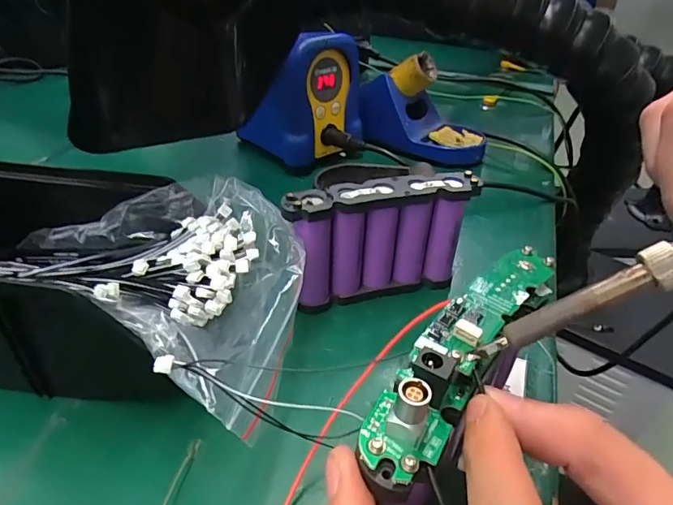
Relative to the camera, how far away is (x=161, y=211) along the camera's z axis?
0.874 feet

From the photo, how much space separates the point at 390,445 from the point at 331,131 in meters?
0.360

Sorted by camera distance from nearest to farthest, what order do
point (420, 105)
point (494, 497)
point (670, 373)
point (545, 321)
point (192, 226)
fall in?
point (494, 497)
point (545, 321)
point (192, 226)
point (420, 105)
point (670, 373)

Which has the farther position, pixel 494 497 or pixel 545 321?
pixel 545 321

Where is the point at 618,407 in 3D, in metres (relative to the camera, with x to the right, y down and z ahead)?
(0.434, 0.240, 0.722)

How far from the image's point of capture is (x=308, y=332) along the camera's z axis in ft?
0.903

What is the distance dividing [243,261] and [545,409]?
0.484 ft

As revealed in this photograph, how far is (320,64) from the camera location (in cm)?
41.7

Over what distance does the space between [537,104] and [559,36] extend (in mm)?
191

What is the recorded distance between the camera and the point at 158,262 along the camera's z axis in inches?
8.94

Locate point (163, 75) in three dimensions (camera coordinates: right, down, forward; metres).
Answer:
(-0.109, -0.112, 0.296)

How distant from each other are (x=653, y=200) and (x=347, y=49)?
885 mm

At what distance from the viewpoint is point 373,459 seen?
127 mm

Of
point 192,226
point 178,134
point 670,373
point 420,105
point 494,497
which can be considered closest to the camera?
point 494,497

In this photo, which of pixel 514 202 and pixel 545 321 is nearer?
pixel 545 321

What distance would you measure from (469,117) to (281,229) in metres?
0.491

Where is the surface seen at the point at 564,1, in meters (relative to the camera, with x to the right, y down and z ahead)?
(0.243, -0.268, 0.499)

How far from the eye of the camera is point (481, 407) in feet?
0.454

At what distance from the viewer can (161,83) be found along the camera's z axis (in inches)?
11.74

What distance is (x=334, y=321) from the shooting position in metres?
0.286

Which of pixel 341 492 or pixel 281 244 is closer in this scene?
pixel 341 492

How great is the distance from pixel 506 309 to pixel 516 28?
437mm

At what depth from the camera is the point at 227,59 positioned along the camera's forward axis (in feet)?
0.999
